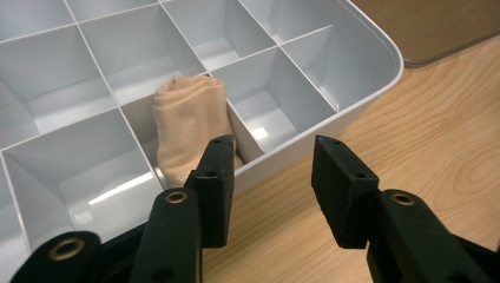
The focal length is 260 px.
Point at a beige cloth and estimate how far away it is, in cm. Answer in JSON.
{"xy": [190, 109], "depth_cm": 15.8}
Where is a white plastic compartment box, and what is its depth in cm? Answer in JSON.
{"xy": [304, 60], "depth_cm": 23.6}
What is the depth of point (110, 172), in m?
0.188
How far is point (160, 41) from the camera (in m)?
0.229
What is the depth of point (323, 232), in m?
0.194
